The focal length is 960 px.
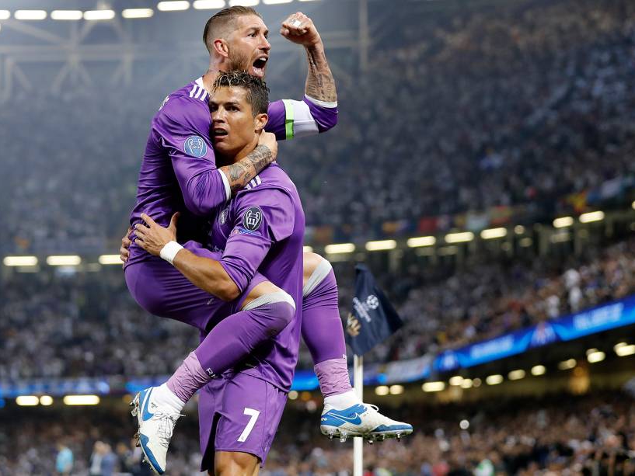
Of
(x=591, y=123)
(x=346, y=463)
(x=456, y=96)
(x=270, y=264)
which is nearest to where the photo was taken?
(x=270, y=264)

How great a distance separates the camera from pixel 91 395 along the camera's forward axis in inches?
1453

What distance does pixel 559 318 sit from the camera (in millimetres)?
25394

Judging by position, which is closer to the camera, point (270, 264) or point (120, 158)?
point (270, 264)

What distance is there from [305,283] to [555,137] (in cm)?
3064

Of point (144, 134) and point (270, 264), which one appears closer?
point (270, 264)

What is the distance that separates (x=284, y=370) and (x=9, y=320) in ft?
120

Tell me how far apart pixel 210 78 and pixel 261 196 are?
0.77 metres

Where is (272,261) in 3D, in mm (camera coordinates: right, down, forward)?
(-234, 121, 4994)

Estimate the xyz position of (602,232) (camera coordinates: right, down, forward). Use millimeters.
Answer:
(9540, -182, 32341)

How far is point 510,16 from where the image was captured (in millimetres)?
41200

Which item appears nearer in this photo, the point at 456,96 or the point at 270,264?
the point at 270,264

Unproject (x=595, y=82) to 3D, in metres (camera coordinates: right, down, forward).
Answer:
(10.02, -5.60, 34.82)

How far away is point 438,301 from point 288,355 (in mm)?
30005

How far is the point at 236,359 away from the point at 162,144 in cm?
117

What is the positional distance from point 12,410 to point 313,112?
116ft

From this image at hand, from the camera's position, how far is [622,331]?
24.6 metres

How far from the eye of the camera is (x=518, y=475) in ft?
63.5

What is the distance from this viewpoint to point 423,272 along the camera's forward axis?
38.1 m

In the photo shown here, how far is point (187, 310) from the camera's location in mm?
5027

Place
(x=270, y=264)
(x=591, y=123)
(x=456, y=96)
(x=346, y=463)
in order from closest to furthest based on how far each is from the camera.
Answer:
(x=270, y=264) → (x=346, y=463) → (x=591, y=123) → (x=456, y=96)

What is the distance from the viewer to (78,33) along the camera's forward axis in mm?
45892

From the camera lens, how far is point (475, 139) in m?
38.2
